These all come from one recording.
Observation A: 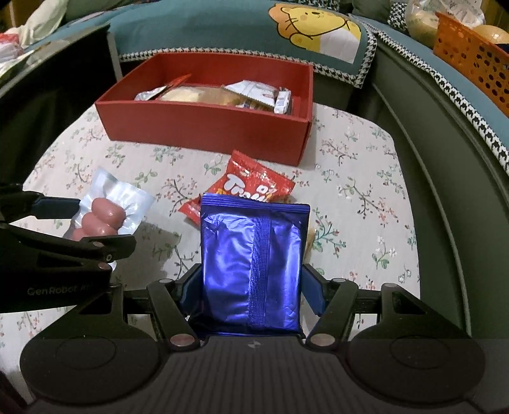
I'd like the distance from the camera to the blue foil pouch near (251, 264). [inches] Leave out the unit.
5.3
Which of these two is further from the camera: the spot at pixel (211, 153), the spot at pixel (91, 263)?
spot at pixel (211, 153)
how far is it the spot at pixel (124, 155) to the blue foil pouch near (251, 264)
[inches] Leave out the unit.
10.0
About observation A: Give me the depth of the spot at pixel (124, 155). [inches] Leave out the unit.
11.2
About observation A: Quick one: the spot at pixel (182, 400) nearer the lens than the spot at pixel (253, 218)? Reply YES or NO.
YES
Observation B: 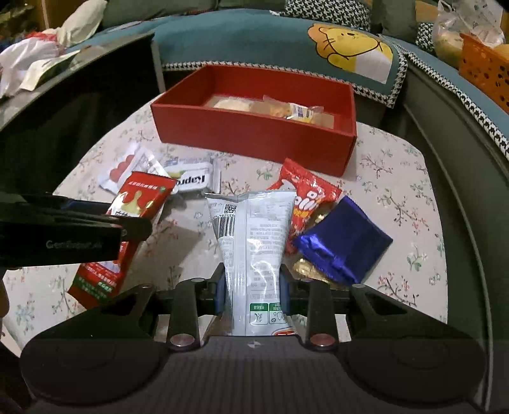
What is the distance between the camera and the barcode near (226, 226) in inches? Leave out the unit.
5.7
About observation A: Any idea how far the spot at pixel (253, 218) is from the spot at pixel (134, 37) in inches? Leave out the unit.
25.8
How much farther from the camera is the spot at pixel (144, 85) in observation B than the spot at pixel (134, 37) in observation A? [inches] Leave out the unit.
5.2
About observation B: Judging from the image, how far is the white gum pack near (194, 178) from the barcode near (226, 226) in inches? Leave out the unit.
6.0
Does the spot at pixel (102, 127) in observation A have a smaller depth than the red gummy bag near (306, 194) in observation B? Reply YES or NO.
NO
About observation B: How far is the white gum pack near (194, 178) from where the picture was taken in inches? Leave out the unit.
10.9
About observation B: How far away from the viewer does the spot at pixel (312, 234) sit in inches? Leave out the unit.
8.6
